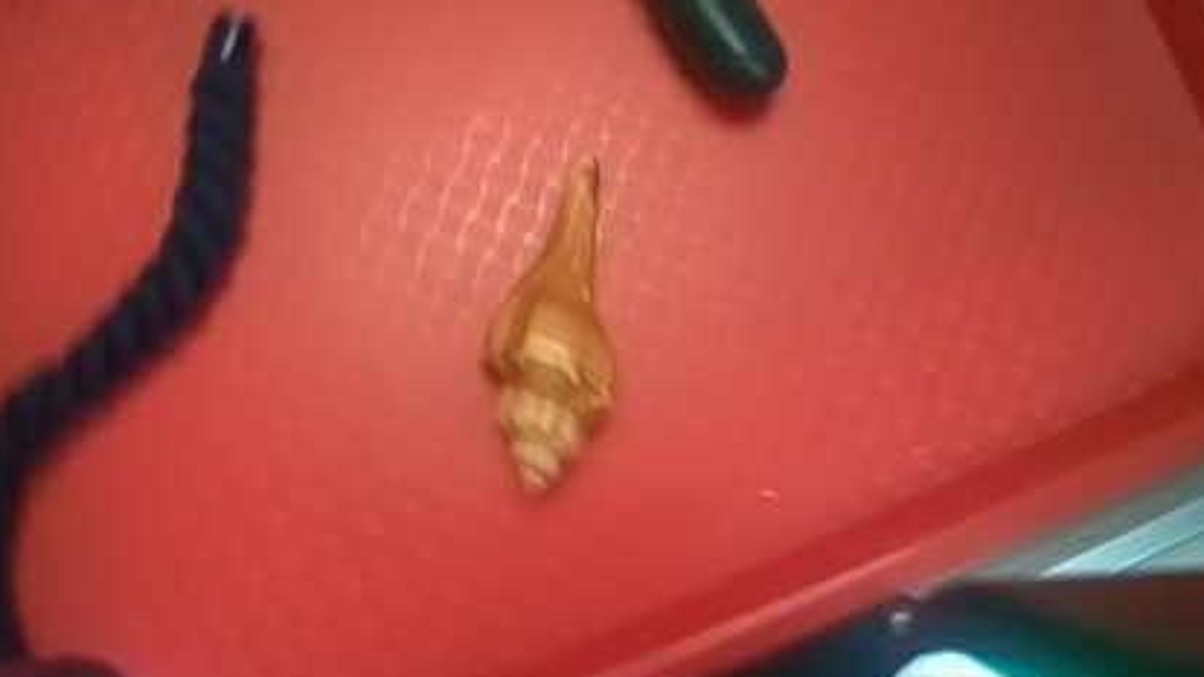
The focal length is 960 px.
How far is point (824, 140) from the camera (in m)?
0.254
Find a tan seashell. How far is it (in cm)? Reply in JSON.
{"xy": [545, 350], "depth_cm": 23.0}
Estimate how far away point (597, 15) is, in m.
0.257
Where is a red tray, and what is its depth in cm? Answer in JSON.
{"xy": [1010, 262], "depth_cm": 25.2}
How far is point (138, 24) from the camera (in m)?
0.259
